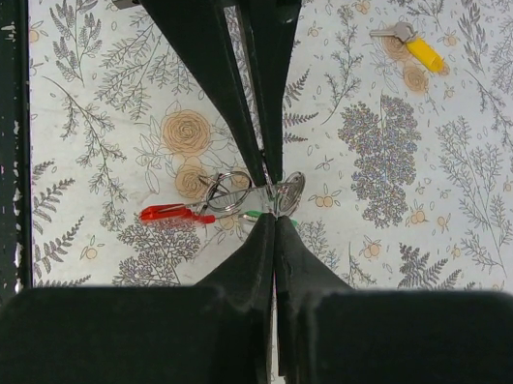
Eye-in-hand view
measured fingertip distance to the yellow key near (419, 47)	12.6 inches.
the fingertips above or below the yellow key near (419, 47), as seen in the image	Below.
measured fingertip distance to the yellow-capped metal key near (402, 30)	12.7 inches.
